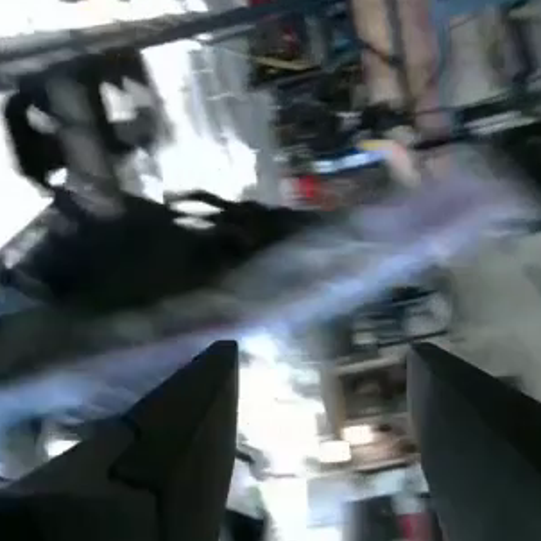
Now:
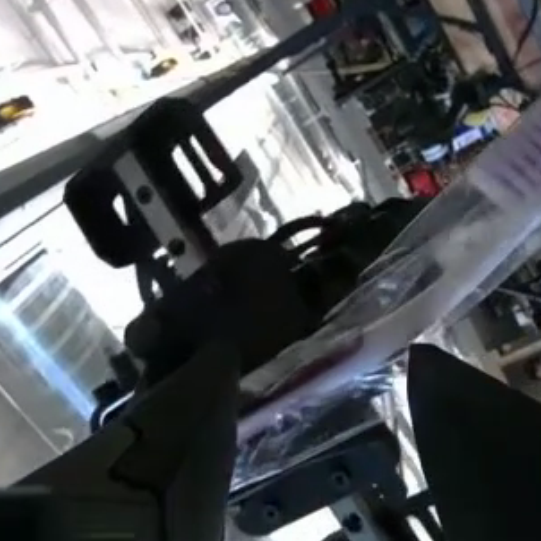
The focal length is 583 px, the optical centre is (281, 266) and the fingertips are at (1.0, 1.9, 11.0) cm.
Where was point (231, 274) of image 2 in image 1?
[139, 229]
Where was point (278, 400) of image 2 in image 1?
[149, 346]
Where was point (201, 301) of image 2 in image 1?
[104, 244]
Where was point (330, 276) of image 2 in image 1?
[219, 249]
